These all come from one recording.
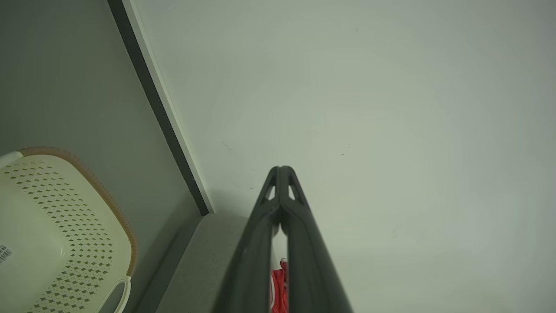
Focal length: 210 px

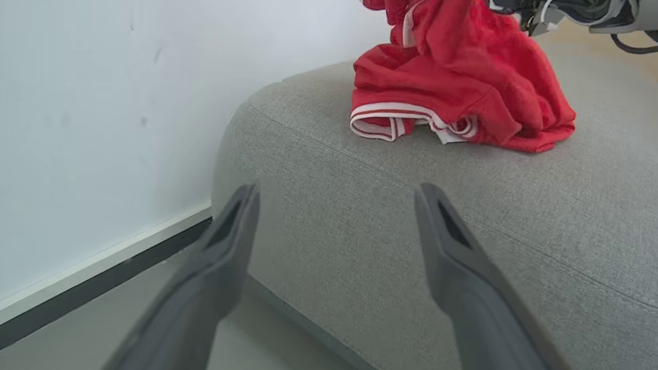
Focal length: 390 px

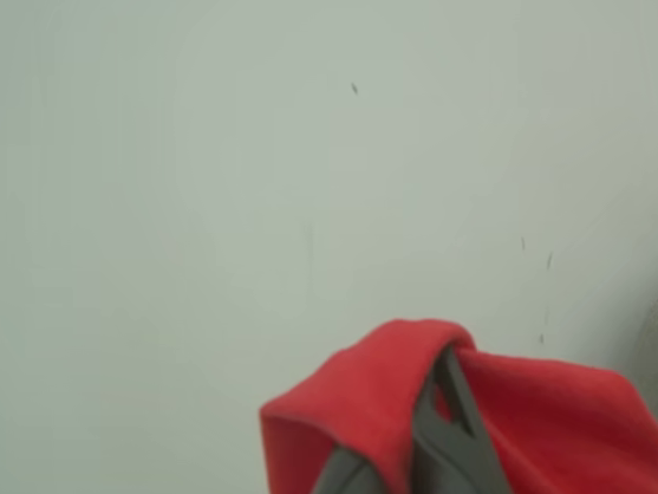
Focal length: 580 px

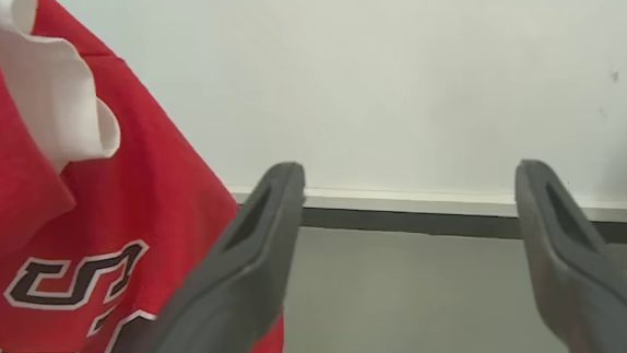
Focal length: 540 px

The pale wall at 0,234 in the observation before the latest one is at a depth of 45.4 cm.
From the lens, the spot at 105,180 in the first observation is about 51.4 cm away.
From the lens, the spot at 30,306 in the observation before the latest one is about 46.9 cm away.
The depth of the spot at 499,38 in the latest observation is 55.0 cm.
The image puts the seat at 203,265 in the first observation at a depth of 62.4 cm.
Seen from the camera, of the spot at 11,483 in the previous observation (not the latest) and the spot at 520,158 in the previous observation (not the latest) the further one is the spot at 520,158 in the previous observation (not the latest).
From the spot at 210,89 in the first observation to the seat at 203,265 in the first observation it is 52.1 cm.
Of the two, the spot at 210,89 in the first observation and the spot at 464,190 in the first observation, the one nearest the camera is the spot at 210,89 in the first observation.
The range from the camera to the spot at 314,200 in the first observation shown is 79.8 cm.
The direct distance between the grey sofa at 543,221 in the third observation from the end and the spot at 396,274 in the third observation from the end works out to 14.3 cm.
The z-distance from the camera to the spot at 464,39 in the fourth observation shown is 56.6 cm.
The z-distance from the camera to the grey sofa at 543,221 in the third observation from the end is 33.8 cm.
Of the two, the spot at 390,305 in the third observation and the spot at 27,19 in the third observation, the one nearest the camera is the spot at 27,19 in the third observation.
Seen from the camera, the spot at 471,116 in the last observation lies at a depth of 61.7 cm.
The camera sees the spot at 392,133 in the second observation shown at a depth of 40.2 cm.
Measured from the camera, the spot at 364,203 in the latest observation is 74.1 cm away.
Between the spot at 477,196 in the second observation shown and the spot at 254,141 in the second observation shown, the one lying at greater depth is the spot at 254,141 in the second observation shown.
